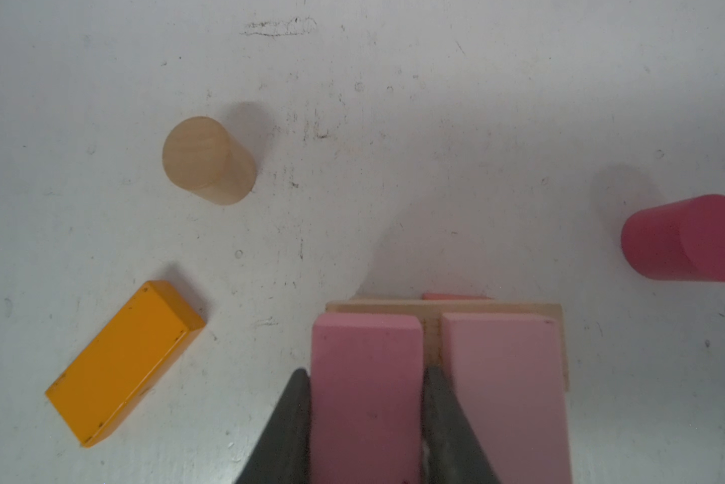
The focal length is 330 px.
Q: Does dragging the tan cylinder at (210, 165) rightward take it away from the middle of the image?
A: no
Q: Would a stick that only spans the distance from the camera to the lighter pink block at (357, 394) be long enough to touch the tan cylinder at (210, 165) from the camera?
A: no
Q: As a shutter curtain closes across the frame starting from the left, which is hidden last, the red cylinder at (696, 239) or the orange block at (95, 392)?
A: the red cylinder
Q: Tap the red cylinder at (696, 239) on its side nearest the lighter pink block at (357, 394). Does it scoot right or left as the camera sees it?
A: right
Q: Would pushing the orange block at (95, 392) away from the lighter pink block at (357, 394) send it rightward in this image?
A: no
